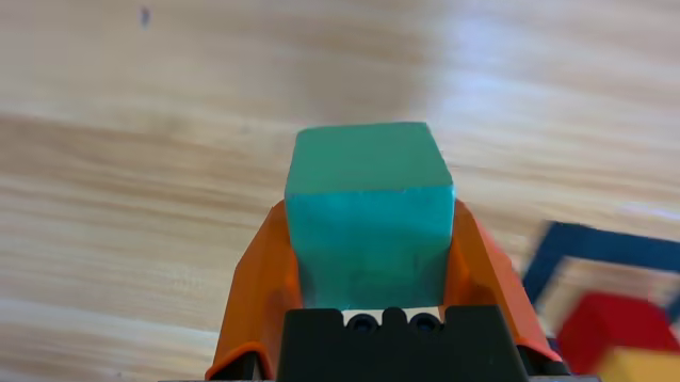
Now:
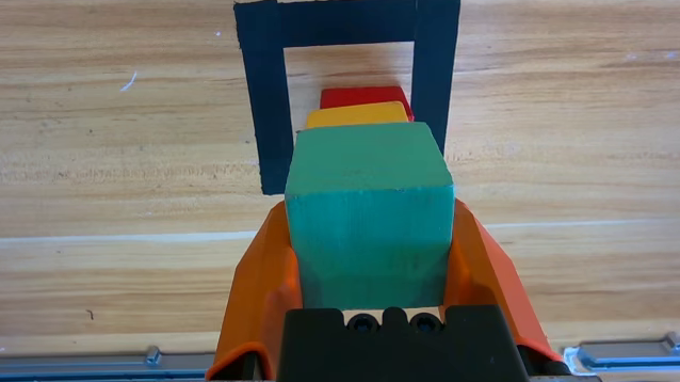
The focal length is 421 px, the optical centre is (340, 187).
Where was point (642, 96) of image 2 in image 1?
out of view
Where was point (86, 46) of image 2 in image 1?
hidden
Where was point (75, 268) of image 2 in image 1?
hidden
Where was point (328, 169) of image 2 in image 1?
moved
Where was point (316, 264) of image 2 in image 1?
moved
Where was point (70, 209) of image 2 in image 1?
hidden
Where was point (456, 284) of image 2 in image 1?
on the gripper
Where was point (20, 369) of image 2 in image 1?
out of view
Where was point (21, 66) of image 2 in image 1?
hidden
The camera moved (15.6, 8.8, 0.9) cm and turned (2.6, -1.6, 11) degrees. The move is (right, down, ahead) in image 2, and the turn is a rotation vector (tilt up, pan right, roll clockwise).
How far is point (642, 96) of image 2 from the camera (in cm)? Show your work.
In image 1: out of view, so can't triangulate
Estimated depth ~ 21.2 cm
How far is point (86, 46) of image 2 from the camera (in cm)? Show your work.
In image 1: hidden, so can't triangulate
Estimated depth ~ 19.9 cm
